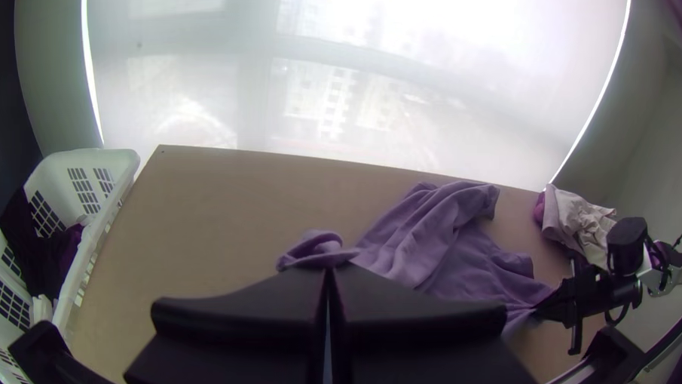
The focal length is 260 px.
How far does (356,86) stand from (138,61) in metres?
0.65

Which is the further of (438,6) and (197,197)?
(438,6)

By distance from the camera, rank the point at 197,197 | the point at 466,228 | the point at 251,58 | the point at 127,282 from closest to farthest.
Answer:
the point at 127,282 → the point at 197,197 → the point at 466,228 → the point at 251,58

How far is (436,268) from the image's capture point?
376 mm

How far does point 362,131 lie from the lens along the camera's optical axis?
77.6 cm

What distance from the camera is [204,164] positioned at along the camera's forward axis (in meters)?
0.46

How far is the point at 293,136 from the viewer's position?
76.6 cm

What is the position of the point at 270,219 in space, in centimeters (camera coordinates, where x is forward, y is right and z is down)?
(40.0, -11.2, 4.3)

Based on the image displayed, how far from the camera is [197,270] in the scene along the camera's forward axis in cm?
30.3

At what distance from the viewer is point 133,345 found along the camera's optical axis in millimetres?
197

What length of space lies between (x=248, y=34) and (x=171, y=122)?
14.43 inches

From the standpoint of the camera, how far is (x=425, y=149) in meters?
0.83

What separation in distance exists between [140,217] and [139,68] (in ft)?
1.67

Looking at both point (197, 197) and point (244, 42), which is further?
point (244, 42)

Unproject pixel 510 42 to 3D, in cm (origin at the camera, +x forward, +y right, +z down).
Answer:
(57.0, 52.4, -45.3)

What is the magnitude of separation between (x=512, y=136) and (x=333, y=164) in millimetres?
734

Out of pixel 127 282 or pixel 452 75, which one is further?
pixel 452 75

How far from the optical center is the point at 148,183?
0.38 metres

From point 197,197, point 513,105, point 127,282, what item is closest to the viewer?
point 127,282

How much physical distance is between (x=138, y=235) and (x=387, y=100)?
0.69 metres

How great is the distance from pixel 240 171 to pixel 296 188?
0.372 ft

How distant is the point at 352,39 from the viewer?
1.921ft

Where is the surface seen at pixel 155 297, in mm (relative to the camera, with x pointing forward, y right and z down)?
(255, -240, 138)
